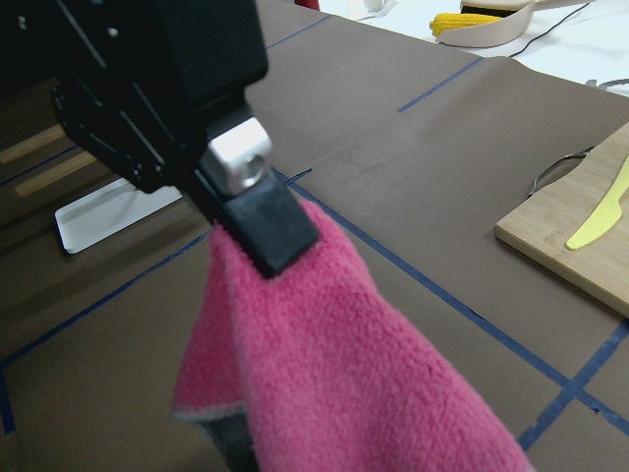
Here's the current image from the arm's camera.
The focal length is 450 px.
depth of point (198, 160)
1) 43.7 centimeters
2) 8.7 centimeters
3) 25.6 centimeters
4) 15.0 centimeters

4) 15.0 centimeters

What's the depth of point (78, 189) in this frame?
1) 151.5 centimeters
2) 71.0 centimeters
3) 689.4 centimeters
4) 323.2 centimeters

2) 71.0 centimeters

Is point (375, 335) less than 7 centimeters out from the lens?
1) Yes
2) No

2) No

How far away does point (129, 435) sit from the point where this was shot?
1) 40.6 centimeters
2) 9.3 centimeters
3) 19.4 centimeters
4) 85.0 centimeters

1) 40.6 centimeters

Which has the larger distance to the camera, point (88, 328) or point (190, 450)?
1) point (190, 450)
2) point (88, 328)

2) point (88, 328)

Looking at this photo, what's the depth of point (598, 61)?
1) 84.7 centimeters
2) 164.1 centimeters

1) 84.7 centimeters

